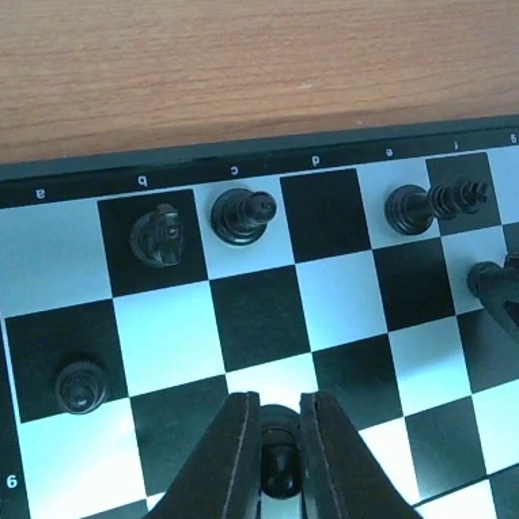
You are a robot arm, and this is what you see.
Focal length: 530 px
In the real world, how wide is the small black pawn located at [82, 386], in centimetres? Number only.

1.4

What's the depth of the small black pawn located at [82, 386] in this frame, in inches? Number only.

6.2

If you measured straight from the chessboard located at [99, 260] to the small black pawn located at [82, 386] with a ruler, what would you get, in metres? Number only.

0.039

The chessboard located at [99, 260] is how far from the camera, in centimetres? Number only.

16.9

